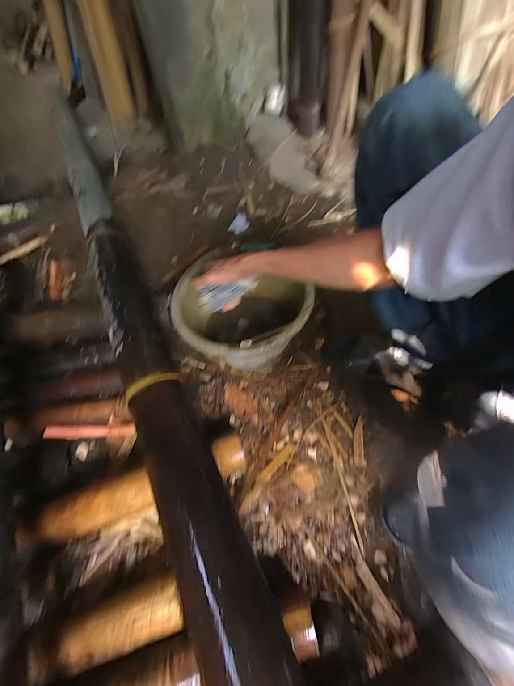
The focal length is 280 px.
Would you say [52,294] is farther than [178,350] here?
Yes

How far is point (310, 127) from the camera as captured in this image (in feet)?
3.86

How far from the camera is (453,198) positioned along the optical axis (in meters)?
0.25

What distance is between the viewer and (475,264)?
10.37 inches

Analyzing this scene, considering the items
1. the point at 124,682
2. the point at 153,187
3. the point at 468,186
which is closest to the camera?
the point at 468,186

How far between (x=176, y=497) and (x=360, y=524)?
13.09 inches

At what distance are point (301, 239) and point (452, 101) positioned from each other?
0.66 metres

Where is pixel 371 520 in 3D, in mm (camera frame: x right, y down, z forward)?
(206, 320, 500)

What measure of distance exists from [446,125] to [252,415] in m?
0.56

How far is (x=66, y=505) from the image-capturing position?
0.47 m

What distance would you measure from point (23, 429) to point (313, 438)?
0.64 meters

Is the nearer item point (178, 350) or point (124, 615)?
point (124, 615)

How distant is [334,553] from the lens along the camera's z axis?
481 millimetres

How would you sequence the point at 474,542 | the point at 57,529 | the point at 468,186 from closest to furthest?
the point at 474,542 < the point at 468,186 < the point at 57,529

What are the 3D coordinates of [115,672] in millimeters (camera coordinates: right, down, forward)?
(-185, 431, 362)

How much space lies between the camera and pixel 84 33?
1.33 metres

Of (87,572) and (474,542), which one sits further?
(87,572)

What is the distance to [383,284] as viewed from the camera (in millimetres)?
373

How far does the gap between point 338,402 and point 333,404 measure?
0.01 m

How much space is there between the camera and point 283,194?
1.02m

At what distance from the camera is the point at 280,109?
3.753 ft

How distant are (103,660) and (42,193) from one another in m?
1.85

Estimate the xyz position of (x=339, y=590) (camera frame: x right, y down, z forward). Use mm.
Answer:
(133, 401, 448)
